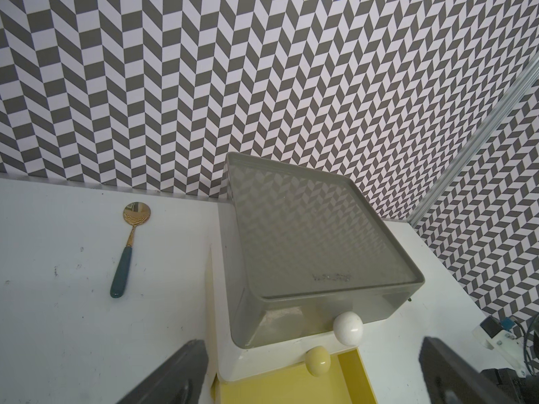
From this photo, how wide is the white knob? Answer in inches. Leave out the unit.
1.1
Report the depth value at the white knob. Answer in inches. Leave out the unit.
8.3
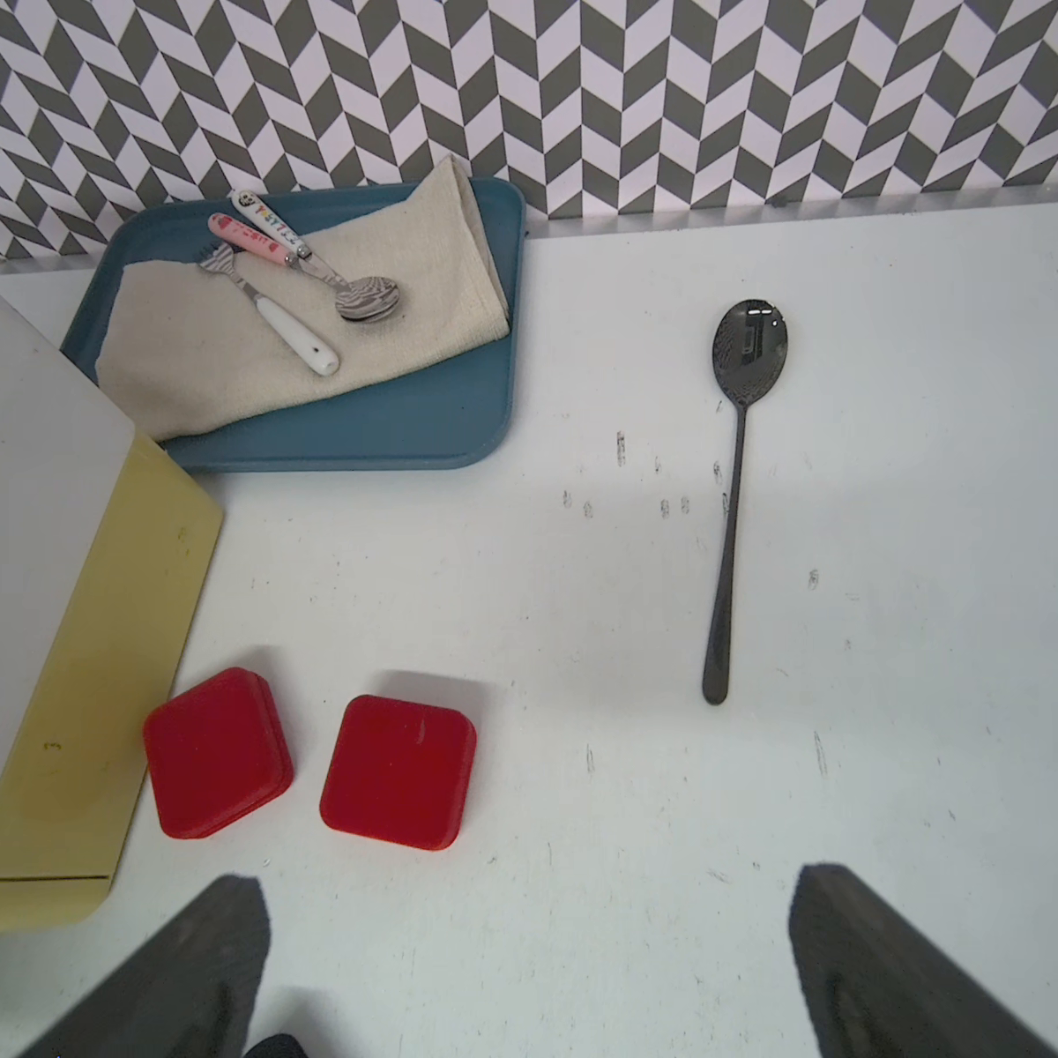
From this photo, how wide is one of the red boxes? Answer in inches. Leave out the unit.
2.5
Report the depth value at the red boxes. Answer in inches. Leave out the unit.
10.3
